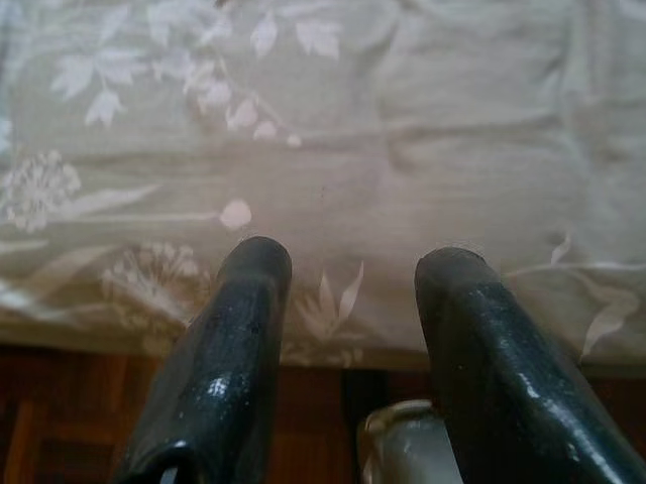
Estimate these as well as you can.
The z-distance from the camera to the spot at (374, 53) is 30.6 centimetres.
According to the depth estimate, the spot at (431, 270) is 9.3 centimetres from the camera.
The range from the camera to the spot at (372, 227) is 28.0 centimetres.
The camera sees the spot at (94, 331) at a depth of 32.4 centimetres.
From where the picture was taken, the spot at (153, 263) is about 29.3 centimetres away.
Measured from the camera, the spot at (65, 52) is 32.3 centimetres away.
